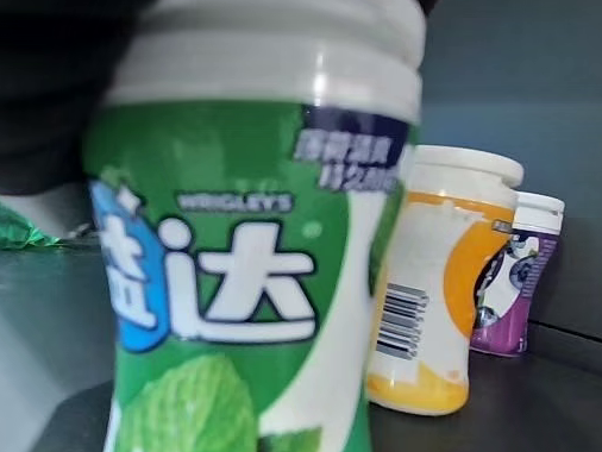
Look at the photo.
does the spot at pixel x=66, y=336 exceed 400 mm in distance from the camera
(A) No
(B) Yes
A
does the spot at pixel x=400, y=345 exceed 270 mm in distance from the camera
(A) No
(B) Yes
A
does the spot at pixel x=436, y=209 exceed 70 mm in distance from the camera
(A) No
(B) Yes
B
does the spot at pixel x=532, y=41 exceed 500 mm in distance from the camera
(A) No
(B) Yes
A
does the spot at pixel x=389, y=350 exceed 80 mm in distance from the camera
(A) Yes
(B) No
A
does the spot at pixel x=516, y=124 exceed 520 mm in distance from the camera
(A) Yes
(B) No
B
